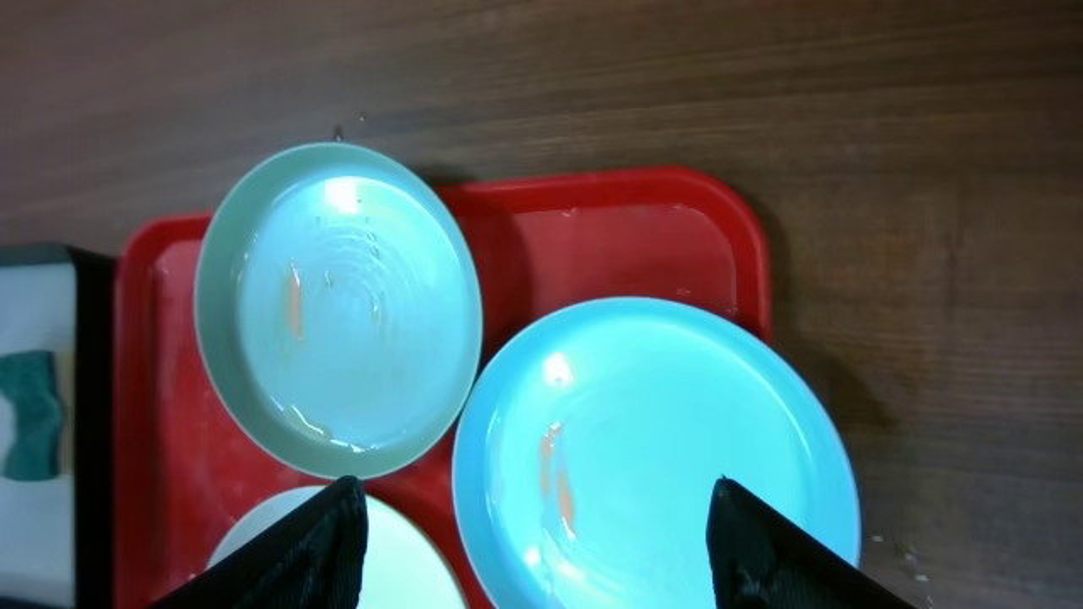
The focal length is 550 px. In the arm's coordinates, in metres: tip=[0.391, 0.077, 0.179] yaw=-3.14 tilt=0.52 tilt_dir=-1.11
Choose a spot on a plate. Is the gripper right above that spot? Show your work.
Plate: at (637, 403)
Going straight down, the gripper lands at: (629, 387)
Gap right in the image: about 0.003 m
Gap up in the image: about -0.007 m
Image right, in the arm's axes = (cos(yaw), sin(yaw)) = (cos(-3.14), sin(-3.14)) = (-1.000, -0.002)
Image up, in the arm's axes = (-sin(yaw), cos(yaw)) = (0.002, -1.000)
Move = gap right * image right + gap up * image up = 0.003 * (-1.000, -0.002) + (-0.007) * (0.002, -1.000) = (-0.003, 0.007) m
Goal = tip + move = (0.391, 0.077) + (-0.003, 0.007) = (0.388, 0.084) m
Distance to move = sqrt((-0.003)^2 + 0.007^2) = 0.008 m
Lined up (within 0.02 m)? 0.008 < 0.02, so yes
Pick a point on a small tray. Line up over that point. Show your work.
Small tray: at (581, 237)
Going straight down, the gripper lands at: (629, 387)
Gap right in the image: about -0.026 m
Gap up in the image: about 0.076 m
Image right, in the arm's axes = (cos(yaw), sin(yaw)) = (cos(-3.14), sin(-3.14)) = (-1.000, -0.002)
Image up, in the arm's axes = (-sin(yaw), cos(yaw)) = (0.002, -1.000)
Move = gap right * image right + gap up * image up = -0.026 * (-1.000, -0.002) + 0.076 * (0.002, -1.000) = (0.026, -0.076) m
Goal = tip + move = (0.391, 0.077) + (0.026, -0.076) = (0.417, 0.001) m
Distance to move = sqrt(0.026^2 + (-0.076)^2) = 0.080 m
Lined up before moving (within 0.02 m)? 0.080 >= 0.02, so no
